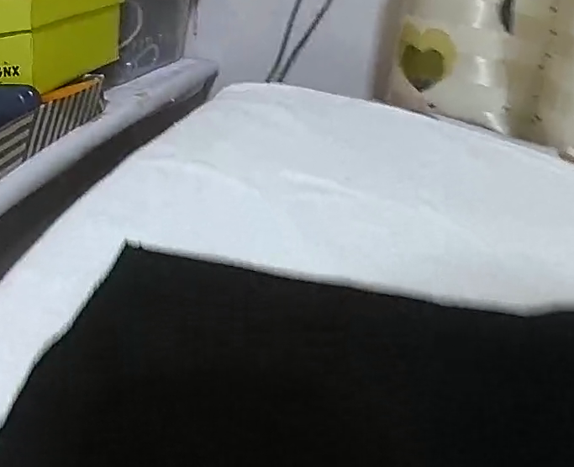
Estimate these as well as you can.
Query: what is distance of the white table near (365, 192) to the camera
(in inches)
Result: 12.8
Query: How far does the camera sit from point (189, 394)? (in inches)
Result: 6.5
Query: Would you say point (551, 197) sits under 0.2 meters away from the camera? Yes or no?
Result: no
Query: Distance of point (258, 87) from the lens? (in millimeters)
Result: 511
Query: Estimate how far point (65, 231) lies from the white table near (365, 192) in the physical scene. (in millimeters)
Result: 179
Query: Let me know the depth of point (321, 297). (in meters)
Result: 0.215
